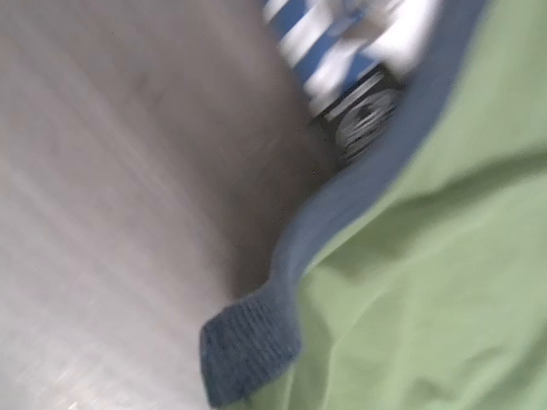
<question>depth of pixel (x=103, y=232)
Report lengths in centimetres.</question>
<answer>15.9 cm</answer>
<question>how far is it pixel (x=529, y=402) to pixel (x=103, y=232)
Report lengths in centimetres.</question>
<answer>28.3 cm</answer>
<question>From where the camera sits, does pixel (x=498, y=183) lie nearer than pixel (x=194, y=146)?</question>
<answer>no</answer>
<question>depth of pixel (x=529, y=402)
Report lengths in centimetres.</question>
<answer>26.7 cm</answer>
<question>distance camera pixel (x=215, y=301)
Report lengths in centimetres.</question>
<answer>18.4 cm</answer>
<question>Find the real distance, not the image one, between pixel (x=245, y=179) and pixel (x=349, y=139). Report lengths in centimetres.</question>
<answer>4.7 cm</answer>
<question>What is the distance between the camera and pixel (x=349, y=139), in centimetres?</question>
<answer>17.7 cm</answer>
